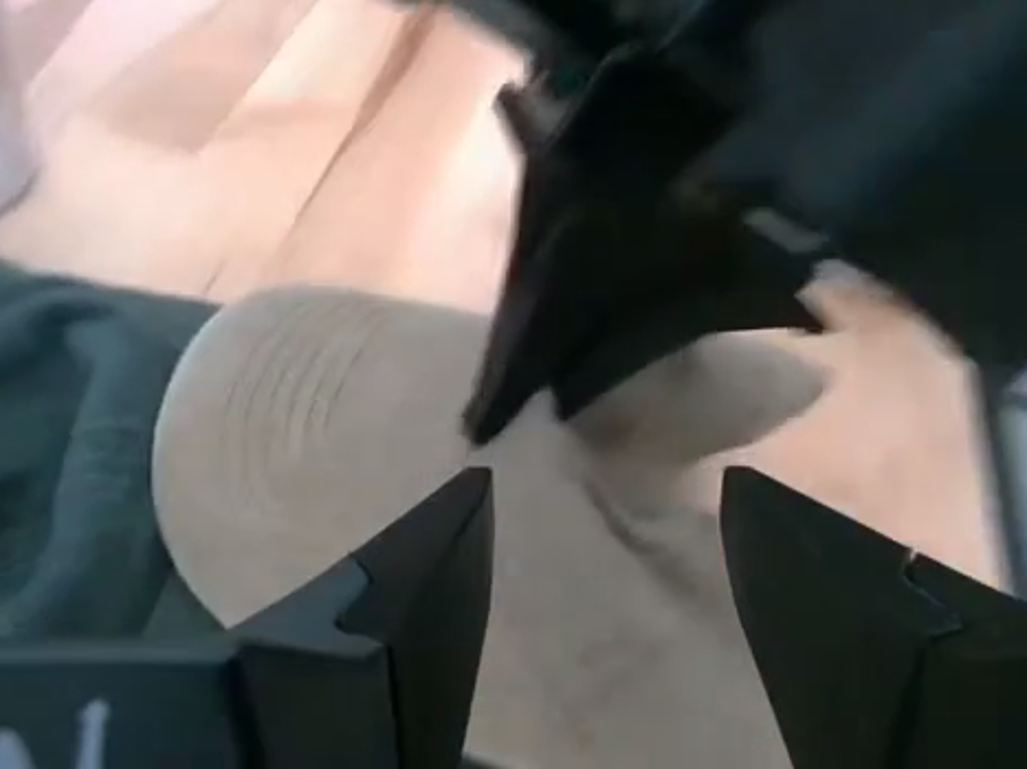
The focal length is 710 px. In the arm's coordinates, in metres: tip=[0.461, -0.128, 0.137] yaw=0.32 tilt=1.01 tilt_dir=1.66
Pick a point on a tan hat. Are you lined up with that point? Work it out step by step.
Tan hat: at (308, 436)
Spot straight below the gripper: (428, 692)
Gap right in the image ≈ -0.047 m
Gap up in the image ≈ 0.048 m
Image right, in the arm's axes = (cos(yaw), sin(yaw)) = (cos(0.32), sin(0.32)) = (0.949, 0.315)
Image up, in the arm's axes = (-sin(yaw), cos(yaw)) = (-0.315, 0.949)
Move = gap right × image right + gap up × image up = -0.047 × (0.949, 0.315) + 0.048 × (-0.315, 0.949) = (-0.060, 0.031) m
Goal = tip + move = (0.461, -0.128) + (-0.060, 0.031) = (0.401, -0.097) m
Distance to move = √((-0.060)² + 0.031²) = 0.068 m
Lined up (within 0.02 m)? 0.068 ≥ 0.02, so no
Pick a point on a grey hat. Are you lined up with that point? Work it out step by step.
Grey hat: at (5, 363)
Spot straight below the gripper: (428, 692)
Gap right in the image ≈ -0.128 m
Gap up in the image ≈ 0.066 m
Image right, in the arm's axes = (cos(yaw), sin(yaw)) = (cos(0.32), sin(0.32)) = (0.949, 0.315)
Image up, in the arm's axes = (-sin(yaw), cos(yaw)) = (-0.315, 0.949)
Move = gap right × image right + gap up × image up = -0.128 × (0.949, 0.315) + 0.066 × (-0.315, 0.949) = (-0.142, 0.022) m
Goal = tip + move = (0.461, -0.128) + (-0.142, 0.022) = (0.319, -0.106) m
Distance to move = √((-0.142)² + 0.022²) = 0.144 m
Lined up (within 0.02 m)? 0.144 ≥ 0.02, so no
